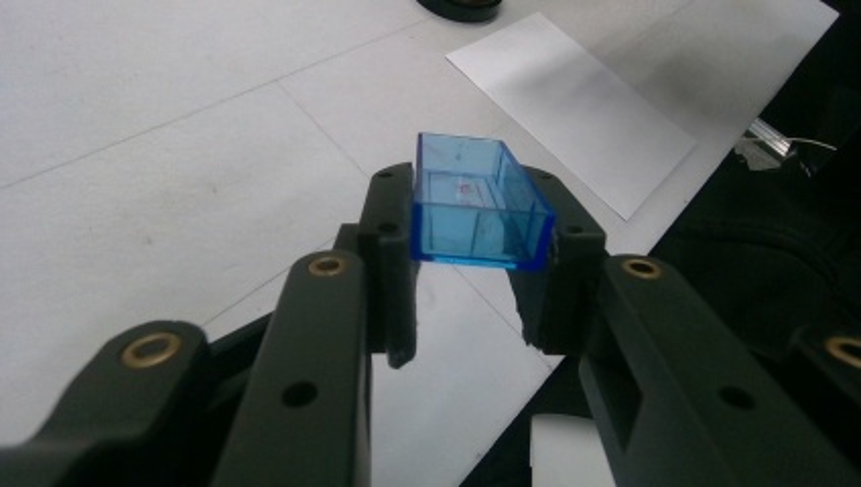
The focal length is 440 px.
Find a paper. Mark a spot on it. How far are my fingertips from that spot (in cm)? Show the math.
Where the fingertips would meet: pixel (450, 224), depth: about 10.8 cm
Paper: pixel (612, 136), depth: about 28.1 cm
Forward = object depth - fingertip depth = 28.1 - 10.8 = 17.3 cm
Right of the fingertips: about 11.1 cm
Down from the fingertips: about -6.4 cm
Straight-line distance = sqrt(forward^2 + right^2 + down^2) = sqrt(17.3^2 + 11.1^2 + (-6.4)^2) = 21.5 cm
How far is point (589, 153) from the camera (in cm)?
26.8
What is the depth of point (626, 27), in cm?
34.9
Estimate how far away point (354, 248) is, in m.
0.09
